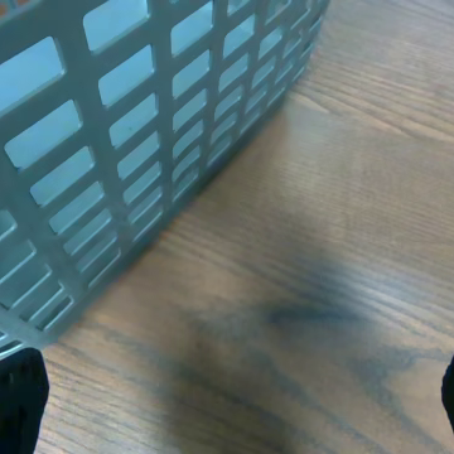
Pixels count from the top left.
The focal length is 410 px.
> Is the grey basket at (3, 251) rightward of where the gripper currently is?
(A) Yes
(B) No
B
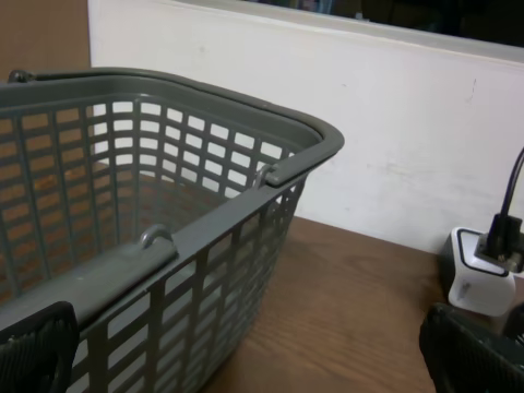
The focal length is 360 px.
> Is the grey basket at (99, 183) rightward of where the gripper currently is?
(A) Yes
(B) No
B
